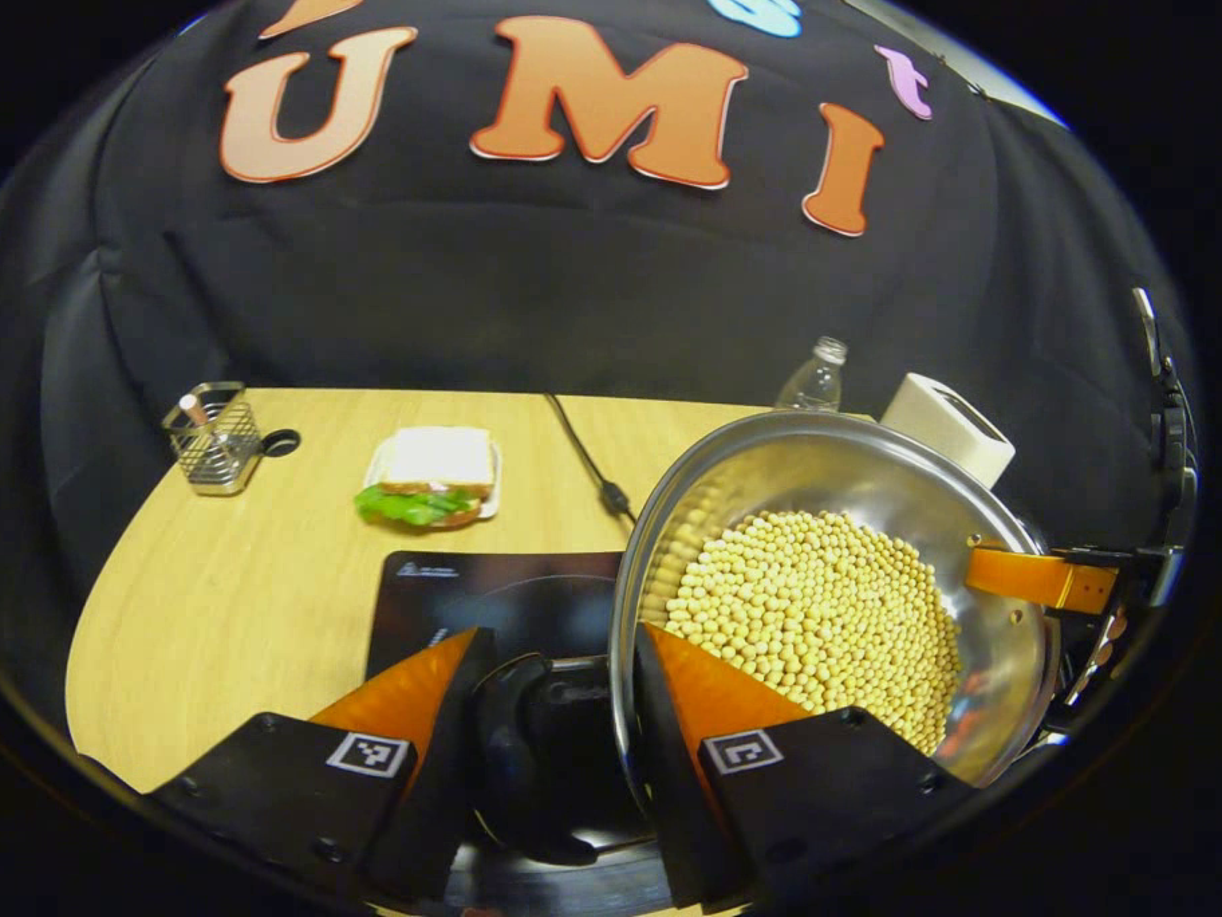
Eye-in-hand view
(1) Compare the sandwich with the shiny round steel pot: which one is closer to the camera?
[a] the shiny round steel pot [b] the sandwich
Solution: [a]
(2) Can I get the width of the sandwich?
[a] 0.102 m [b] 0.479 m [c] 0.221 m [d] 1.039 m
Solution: [a]
